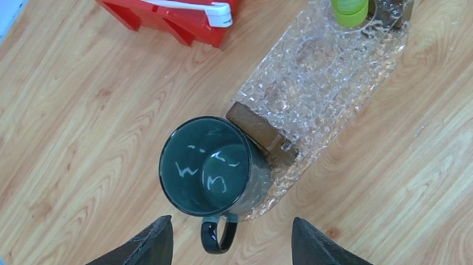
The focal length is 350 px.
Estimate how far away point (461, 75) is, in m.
0.329
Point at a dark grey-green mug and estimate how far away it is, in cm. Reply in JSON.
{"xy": [215, 171], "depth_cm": 39.4}
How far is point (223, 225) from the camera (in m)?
0.381
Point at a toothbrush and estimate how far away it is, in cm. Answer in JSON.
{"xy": [217, 11], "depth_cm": 36.2}
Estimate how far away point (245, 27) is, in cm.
41.4
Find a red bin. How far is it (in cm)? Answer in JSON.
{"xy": [184, 23], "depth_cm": 37.0}
